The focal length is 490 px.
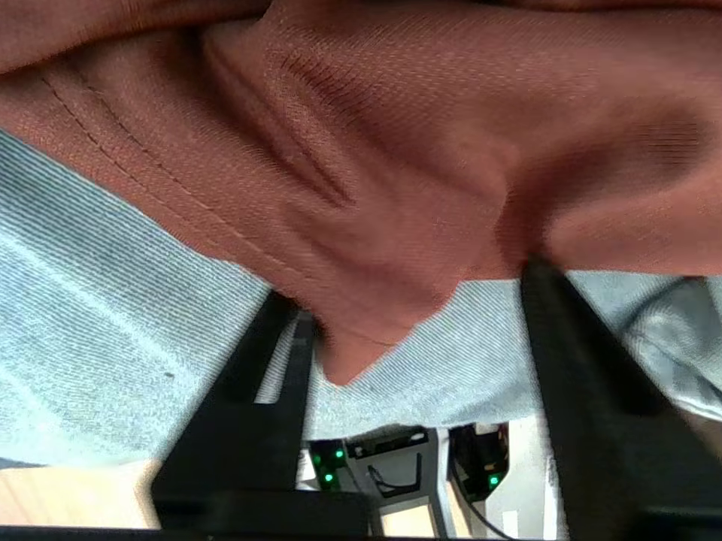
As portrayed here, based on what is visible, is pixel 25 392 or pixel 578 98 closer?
pixel 578 98

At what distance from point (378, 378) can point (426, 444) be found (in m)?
0.579

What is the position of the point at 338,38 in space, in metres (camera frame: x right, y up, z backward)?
(-0.004, 0.043, -0.090)

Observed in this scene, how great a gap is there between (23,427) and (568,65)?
18.2 cm

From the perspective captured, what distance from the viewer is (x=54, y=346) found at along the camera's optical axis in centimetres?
14.0

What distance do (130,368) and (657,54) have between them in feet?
0.520

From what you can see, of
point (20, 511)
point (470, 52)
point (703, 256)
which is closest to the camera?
point (470, 52)

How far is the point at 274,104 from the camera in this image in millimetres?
97

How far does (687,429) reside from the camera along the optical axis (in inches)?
3.08

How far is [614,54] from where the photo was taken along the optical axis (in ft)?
0.311

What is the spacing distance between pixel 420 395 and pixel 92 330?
4.71 inches

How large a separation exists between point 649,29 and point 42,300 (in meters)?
0.156

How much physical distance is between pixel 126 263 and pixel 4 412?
6.7cm

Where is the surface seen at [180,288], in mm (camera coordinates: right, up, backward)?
(-49, -5, -137)

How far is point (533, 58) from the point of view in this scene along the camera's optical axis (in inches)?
3.65

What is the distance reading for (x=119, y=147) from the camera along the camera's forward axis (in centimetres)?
9.7

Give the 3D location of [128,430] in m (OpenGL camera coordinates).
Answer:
(-0.079, -0.055, -0.169)

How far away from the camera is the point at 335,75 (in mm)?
94

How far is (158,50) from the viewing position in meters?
0.095

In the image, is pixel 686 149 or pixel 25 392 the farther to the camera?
pixel 25 392

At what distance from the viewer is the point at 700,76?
3.78 inches

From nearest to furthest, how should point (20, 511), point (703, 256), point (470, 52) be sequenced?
point (470, 52) < point (703, 256) < point (20, 511)

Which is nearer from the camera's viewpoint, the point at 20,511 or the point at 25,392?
the point at 25,392
